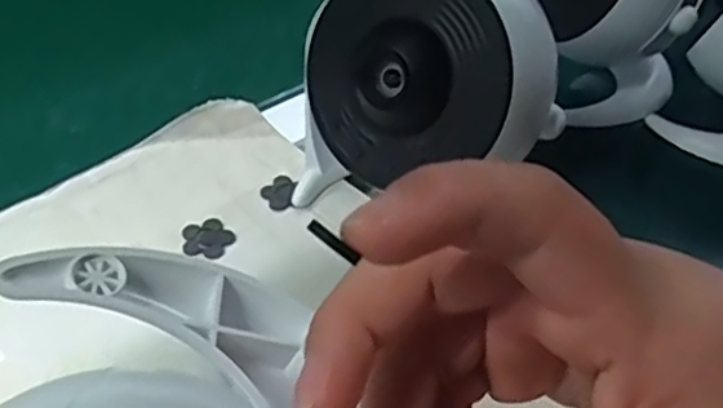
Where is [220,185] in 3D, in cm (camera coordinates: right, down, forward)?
(-7.7, -1.0, 41.8)

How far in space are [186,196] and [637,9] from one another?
267 mm

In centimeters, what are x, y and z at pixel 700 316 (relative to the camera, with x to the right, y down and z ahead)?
(6.6, 2.2, 14.9)

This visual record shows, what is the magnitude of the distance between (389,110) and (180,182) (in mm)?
141

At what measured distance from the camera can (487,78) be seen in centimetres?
32.2

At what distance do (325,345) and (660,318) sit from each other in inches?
2.50

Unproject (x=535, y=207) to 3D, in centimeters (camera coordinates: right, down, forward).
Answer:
(3.0, 0.1, 13.1)

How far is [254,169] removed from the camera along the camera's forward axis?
42.8cm

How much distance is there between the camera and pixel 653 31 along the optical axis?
0.430 meters

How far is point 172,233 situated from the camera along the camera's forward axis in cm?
39.4

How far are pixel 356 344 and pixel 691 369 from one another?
0.212ft

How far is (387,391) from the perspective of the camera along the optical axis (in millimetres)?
163

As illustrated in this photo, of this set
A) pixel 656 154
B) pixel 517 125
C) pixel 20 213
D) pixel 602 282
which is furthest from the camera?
pixel 656 154

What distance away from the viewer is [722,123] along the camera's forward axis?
477 millimetres

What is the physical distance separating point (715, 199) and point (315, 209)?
0.229 metres

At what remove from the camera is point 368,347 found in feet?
0.491

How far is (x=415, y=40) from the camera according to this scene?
0.329 metres

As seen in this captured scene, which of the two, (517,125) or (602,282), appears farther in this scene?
(517,125)

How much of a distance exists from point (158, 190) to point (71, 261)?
254 millimetres

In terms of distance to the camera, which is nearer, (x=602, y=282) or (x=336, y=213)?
(x=602, y=282)

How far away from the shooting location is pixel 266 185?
41.9 cm

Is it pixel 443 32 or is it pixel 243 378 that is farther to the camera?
pixel 443 32

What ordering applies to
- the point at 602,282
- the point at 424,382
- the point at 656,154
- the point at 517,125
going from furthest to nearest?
the point at 656,154 > the point at 517,125 > the point at 424,382 > the point at 602,282
